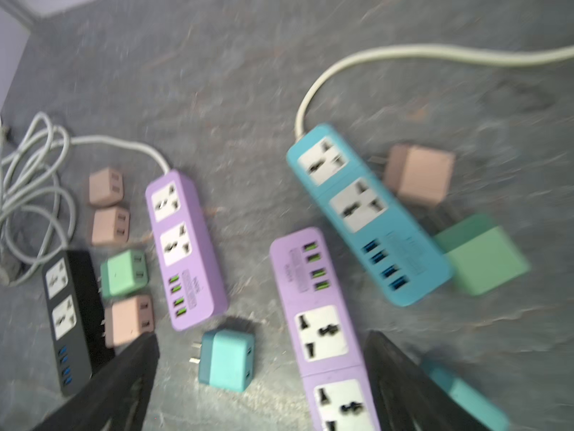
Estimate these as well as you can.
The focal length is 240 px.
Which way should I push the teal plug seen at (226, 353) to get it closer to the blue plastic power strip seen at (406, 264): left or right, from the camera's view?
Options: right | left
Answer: right
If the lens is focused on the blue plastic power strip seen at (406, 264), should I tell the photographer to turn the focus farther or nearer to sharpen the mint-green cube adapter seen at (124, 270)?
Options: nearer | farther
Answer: farther
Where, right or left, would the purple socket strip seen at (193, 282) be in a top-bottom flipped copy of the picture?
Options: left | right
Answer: left
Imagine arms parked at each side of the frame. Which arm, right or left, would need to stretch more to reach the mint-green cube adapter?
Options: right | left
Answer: right
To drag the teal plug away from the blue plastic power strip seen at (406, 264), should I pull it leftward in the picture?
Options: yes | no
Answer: yes
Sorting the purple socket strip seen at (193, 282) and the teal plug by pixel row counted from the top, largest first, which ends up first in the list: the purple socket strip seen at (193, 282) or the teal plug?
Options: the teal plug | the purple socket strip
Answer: the teal plug
